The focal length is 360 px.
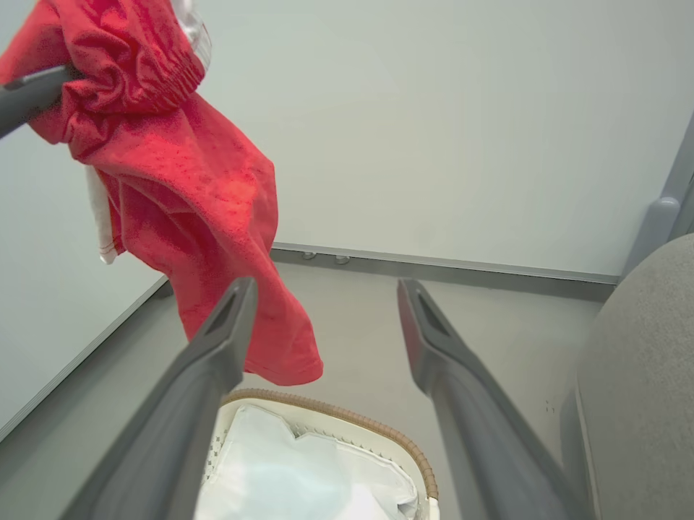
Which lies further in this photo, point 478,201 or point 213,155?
point 478,201

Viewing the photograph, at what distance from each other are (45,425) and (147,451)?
2.616ft

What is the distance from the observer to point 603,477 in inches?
13.69

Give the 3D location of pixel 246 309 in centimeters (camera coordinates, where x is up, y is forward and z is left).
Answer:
(-1.4, 9.8, 2.8)

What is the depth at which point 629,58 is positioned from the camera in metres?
0.474

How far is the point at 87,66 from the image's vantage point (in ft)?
0.467

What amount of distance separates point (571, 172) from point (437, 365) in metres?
0.613

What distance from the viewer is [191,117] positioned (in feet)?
0.599

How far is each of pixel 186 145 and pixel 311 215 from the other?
603 millimetres

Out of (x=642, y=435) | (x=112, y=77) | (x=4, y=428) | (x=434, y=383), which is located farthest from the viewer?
(x=4, y=428)

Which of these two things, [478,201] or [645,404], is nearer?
[645,404]

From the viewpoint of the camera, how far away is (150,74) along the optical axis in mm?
156

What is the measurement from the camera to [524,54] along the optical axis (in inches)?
19.79

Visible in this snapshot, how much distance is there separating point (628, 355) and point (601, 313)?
0.317ft

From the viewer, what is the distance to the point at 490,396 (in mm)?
73

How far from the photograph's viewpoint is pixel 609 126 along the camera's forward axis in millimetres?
526

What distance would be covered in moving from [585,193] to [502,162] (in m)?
0.134

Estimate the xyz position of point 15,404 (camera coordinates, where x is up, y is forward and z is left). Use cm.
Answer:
(-23.7, 51.1, 53.7)

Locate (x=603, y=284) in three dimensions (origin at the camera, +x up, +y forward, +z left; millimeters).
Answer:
(-50, 743, -507)

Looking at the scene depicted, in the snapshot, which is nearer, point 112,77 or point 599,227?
point 112,77

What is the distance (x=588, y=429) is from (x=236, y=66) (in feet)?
2.427

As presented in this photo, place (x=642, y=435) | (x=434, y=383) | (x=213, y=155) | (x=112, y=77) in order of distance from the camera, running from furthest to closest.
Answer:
(x=642, y=435)
(x=213, y=155)
(x=112, y=77)
(x=434, y=383)

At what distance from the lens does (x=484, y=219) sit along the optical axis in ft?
2.175
